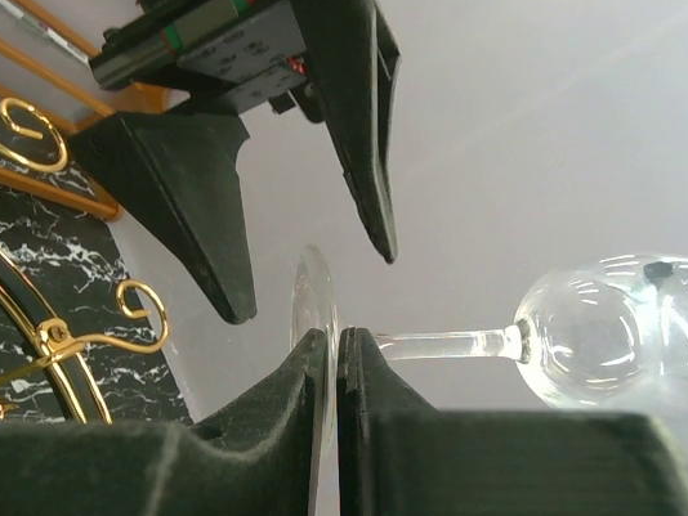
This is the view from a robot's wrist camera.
- camera depth of the point at (637, 54): 675 mm
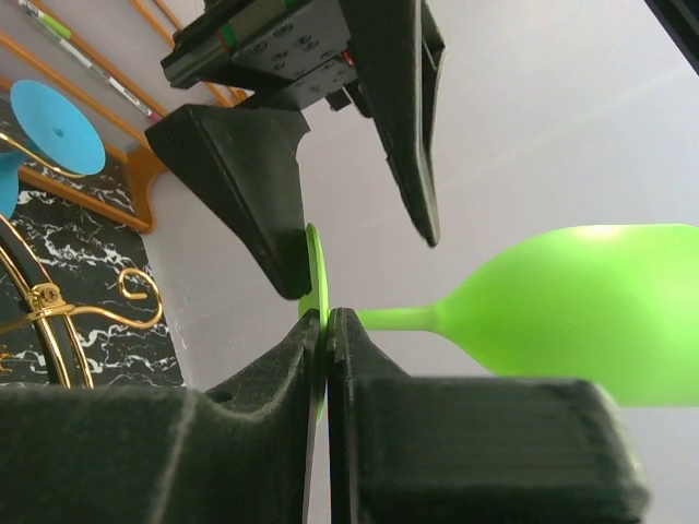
- camera depth of the point at (104, 34): 657 mm
